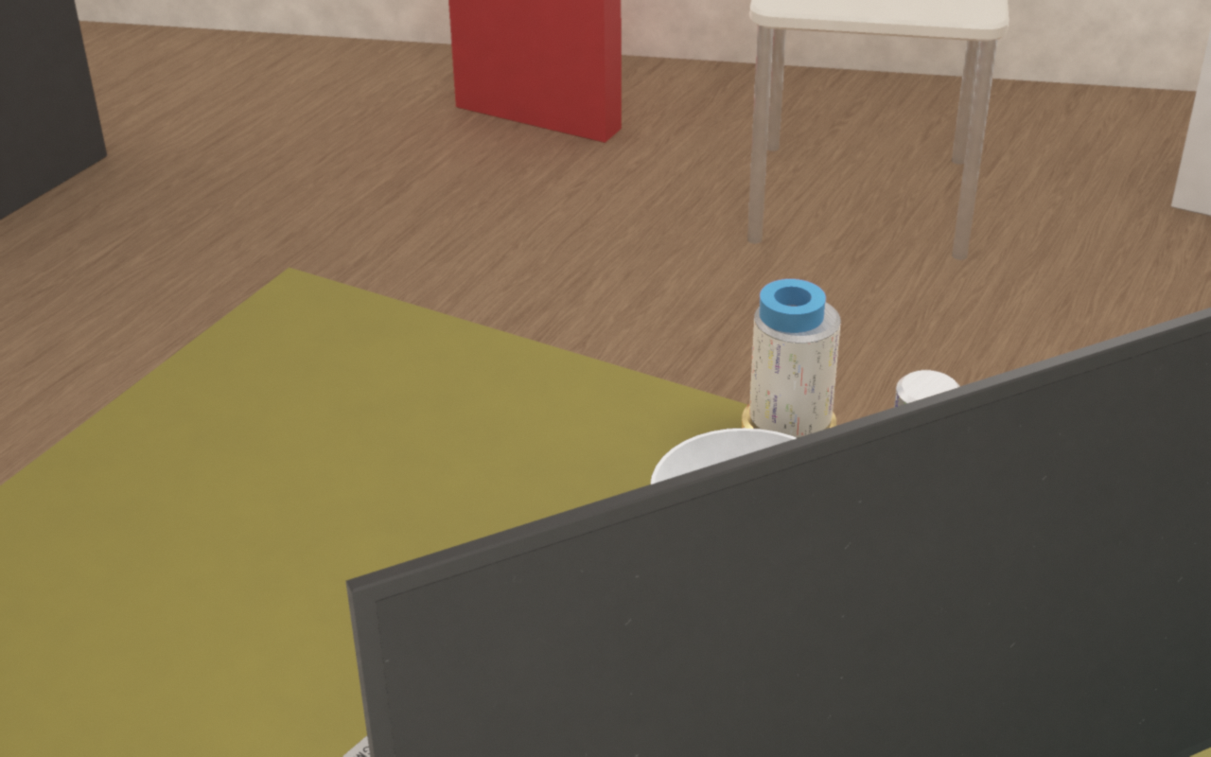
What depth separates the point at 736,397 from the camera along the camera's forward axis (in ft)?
8.595

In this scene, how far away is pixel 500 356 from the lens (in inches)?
62.69

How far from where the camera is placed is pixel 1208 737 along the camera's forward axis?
1.016 m

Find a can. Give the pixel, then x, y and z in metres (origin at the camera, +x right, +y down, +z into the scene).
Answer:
(794,377), at (0.162, -0.001, 1.377)

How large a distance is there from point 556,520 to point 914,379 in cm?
71.2

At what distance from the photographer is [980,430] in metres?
0.752

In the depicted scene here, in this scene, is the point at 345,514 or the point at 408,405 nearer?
the point at 345,514

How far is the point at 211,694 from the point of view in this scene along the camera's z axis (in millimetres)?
1226

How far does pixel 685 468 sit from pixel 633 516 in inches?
27.83

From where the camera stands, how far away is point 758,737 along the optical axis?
2.635 feet

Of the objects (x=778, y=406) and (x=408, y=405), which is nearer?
(x=778, y=406)

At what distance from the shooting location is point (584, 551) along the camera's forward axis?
2.224 feet

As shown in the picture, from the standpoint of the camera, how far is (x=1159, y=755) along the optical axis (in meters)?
1.000

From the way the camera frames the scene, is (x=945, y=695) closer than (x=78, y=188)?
Yes

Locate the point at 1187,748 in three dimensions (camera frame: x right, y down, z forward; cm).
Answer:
(36.7, 23.3, 101.1)

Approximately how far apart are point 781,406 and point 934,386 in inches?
5.67

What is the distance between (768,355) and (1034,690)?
529 millimetres

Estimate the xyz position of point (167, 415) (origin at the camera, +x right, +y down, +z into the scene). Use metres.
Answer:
(-0.413, 0.035, 1.517)
